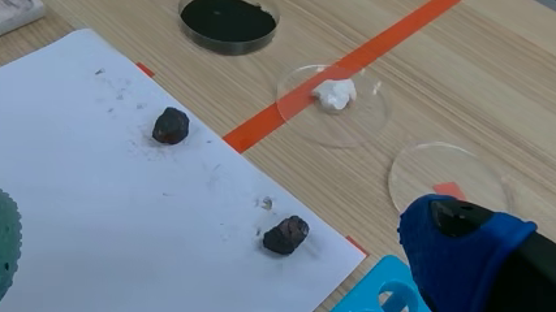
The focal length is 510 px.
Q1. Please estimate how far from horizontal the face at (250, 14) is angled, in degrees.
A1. 3°

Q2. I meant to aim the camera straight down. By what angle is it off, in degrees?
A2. 40°

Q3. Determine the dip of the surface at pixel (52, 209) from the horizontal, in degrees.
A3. 0°

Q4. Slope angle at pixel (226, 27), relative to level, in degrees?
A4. 2°

